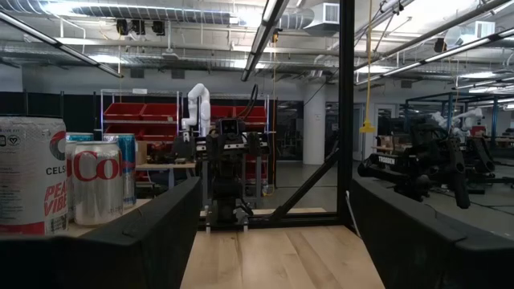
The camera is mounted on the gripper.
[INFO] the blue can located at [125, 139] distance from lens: 46.1 cm
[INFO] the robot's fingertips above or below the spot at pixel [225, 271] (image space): above
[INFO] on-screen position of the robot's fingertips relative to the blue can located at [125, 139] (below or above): below
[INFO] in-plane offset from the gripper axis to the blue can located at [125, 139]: 24.8 cm to the left / 8.9 cm down
